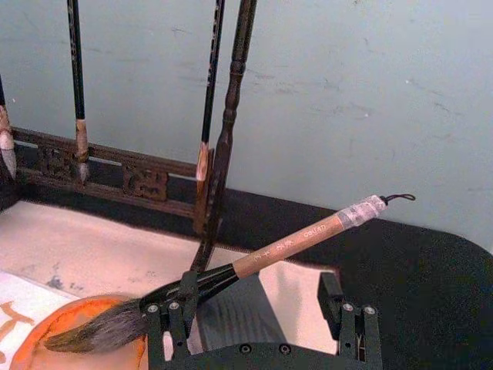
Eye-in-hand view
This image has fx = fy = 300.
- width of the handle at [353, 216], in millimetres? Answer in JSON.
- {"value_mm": 13}
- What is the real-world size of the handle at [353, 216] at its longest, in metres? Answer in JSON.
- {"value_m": 0.114}
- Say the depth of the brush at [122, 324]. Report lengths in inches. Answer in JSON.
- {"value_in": 8.3}
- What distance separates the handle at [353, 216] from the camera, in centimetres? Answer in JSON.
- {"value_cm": 20.7}
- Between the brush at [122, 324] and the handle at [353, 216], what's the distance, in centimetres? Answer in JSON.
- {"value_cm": 17.8}
